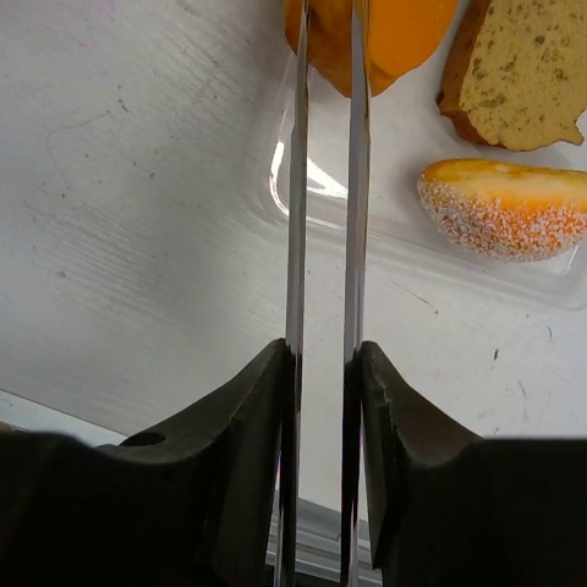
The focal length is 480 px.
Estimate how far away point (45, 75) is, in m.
0.208
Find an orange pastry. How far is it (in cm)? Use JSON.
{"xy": [513, 213], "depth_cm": 23.5}
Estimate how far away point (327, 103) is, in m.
0.249
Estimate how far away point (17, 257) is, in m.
0.227
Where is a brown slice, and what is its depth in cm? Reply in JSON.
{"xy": [527, 61], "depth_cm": 25.0}
